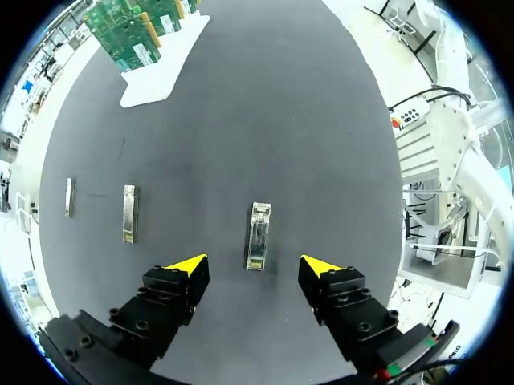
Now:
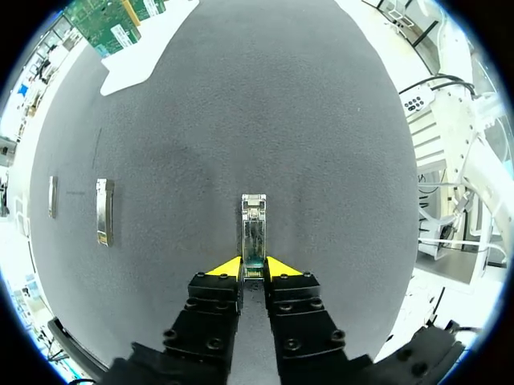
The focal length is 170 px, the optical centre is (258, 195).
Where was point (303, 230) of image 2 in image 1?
[302, 232]
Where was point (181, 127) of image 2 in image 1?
[200, 142]
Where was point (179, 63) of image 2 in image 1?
[195, 82]
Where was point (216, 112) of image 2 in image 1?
[230, 131]
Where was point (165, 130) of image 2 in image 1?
[186, 144]
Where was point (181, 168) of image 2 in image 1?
[200, 178]
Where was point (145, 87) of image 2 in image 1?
[165, 105]
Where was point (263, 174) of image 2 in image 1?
[269, 185]
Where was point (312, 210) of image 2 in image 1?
[310, 216]
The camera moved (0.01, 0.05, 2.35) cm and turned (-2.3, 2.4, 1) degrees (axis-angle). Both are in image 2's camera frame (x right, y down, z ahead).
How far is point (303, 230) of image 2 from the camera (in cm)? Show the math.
In image 1: (302, 232)
Lens distortion: small
With the camera's turn undone = (302, 232) rotated by (2.3, -2.4, -1) degrees = (295, 224)
Shift in x = 295 - 303 = -8 px, too small to triangulate
Depth by eye ≈ 10.9 cm
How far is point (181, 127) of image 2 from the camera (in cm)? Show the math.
In image 1: (200, 142)
Lens distortion: too large to triangulate
Depth by eye ≈ 11.1 cm
